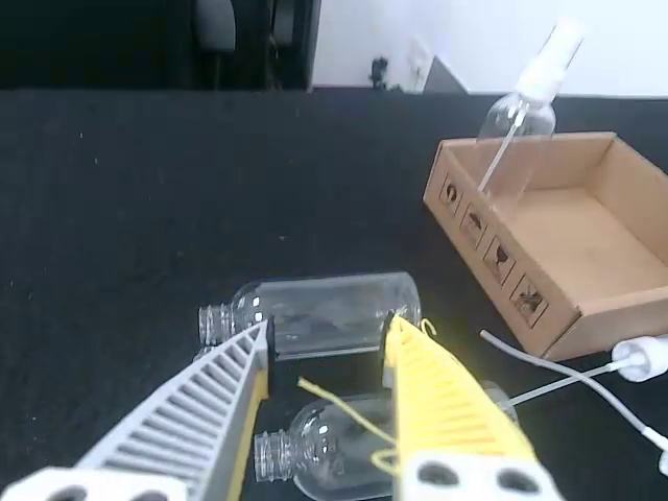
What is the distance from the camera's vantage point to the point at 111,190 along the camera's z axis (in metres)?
0.340

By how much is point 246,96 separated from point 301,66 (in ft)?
5.532

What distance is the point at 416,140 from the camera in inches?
17.49

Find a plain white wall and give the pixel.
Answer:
(470, 36)

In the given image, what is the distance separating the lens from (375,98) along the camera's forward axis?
488mm

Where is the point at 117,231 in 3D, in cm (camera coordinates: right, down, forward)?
(-13.4, -0.8, 31.3)

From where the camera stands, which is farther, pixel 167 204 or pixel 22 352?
pixel 167 204

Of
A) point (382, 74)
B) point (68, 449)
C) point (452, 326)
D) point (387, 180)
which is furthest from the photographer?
point (382, 74)

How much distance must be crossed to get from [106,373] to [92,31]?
2.007ft

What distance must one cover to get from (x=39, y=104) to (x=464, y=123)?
0.387 metres

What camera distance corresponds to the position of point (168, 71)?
75.6cm

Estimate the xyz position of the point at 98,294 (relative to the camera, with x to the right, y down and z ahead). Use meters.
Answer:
(-0.129, 0.029, 0.275)

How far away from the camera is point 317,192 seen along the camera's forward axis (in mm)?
370

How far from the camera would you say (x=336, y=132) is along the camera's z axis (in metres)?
0.435

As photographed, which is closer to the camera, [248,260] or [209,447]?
[209,447]

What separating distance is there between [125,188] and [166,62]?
48.0 centimetres

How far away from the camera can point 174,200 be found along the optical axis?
1.116ft

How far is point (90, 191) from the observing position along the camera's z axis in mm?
336
